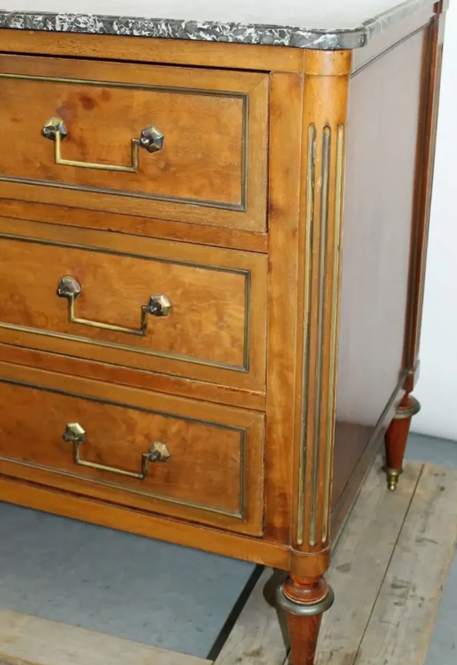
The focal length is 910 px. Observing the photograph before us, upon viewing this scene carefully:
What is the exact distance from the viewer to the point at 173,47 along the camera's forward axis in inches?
40.4

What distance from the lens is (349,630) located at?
4.61ft

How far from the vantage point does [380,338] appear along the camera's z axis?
1.44 m

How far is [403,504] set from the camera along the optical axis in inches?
67.0

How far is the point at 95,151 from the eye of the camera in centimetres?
112

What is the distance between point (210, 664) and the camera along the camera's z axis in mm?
1363

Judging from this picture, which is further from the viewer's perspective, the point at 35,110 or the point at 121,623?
the point at 121,623

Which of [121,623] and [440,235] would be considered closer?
[121,623]

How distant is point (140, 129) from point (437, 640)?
954 millimetres

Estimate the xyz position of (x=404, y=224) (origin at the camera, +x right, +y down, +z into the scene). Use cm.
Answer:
(29, -18, 149)

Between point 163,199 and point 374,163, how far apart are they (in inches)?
12.0

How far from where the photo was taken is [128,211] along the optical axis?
1132 mm

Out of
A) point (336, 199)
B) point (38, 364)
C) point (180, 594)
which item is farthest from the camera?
point (180, 594)

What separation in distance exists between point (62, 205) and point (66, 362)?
0.74ft

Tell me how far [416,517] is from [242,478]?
0.58 metres

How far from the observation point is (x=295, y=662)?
4.19 feet

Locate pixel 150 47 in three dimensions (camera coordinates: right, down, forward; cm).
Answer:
(-9, -33, 104)

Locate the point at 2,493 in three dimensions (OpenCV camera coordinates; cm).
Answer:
(-34, 24, 139)

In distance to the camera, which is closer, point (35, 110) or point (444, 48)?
point (35, 110)

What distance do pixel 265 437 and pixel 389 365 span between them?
43 centimetres

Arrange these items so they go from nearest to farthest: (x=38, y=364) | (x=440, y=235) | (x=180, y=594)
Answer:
(x=38, y=364) → (x=180, y=594) → (x=440, y=235)

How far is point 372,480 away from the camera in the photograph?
69.7 inches

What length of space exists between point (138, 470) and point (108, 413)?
92 millimetres
